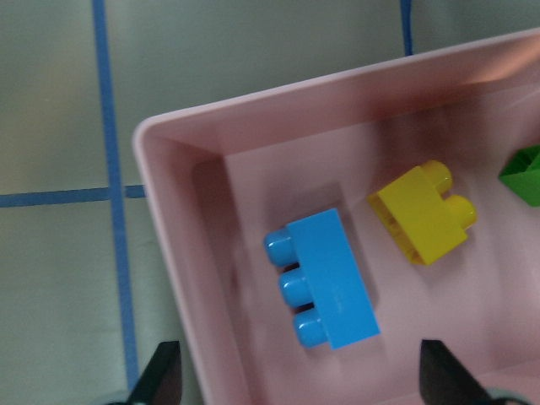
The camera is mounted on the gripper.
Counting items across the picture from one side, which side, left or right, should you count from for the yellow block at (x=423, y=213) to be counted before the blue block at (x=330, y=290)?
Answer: right
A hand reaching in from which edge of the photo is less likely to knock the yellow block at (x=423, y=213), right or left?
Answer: left
